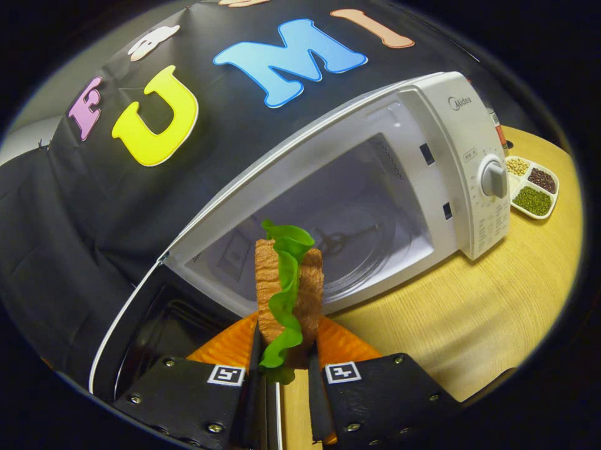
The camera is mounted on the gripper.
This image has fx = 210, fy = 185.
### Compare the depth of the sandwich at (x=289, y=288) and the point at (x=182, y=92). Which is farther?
The point at (x=182, y=92).

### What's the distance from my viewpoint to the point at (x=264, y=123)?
41.9cm.

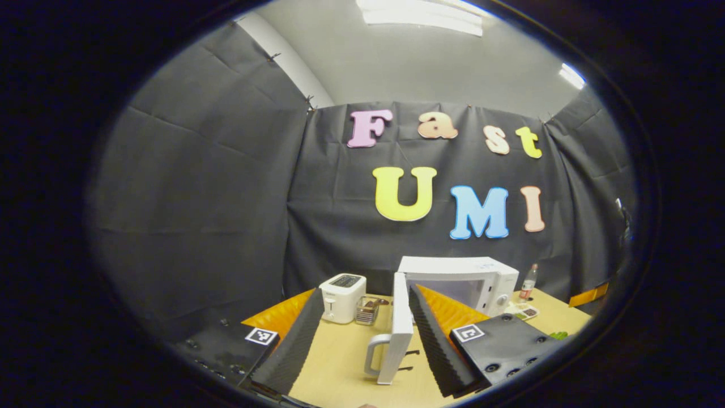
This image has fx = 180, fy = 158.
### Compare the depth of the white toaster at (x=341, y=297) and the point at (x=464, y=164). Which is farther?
The point at (x=464, y=164).

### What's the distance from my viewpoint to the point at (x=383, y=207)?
96.0cm.

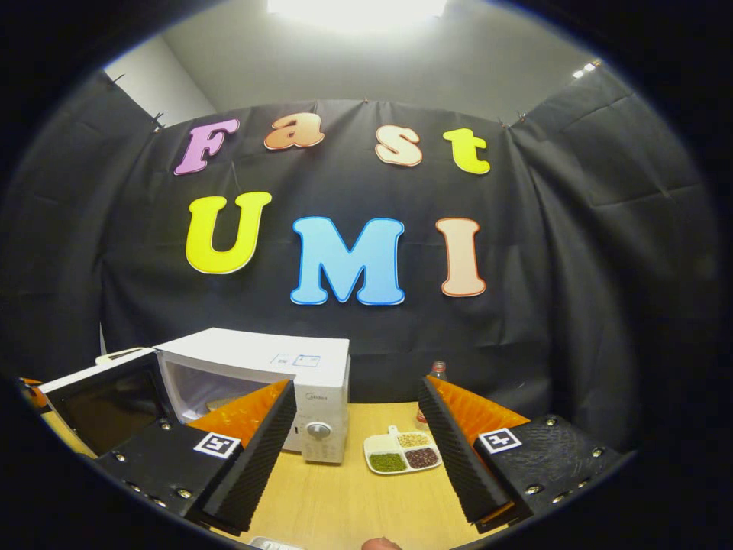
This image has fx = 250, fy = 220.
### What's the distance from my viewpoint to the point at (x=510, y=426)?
7.4cm.

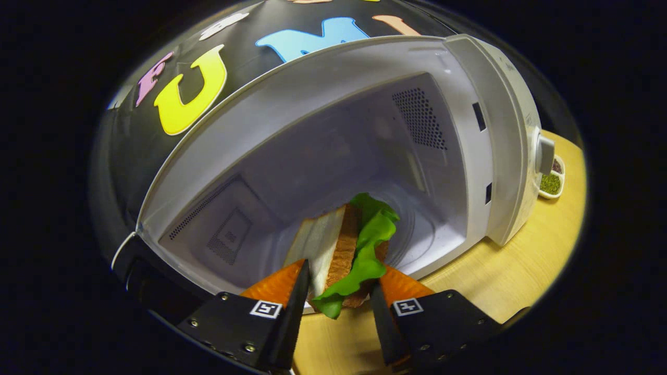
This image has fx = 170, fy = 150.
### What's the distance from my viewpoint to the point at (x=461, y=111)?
7.5cm.

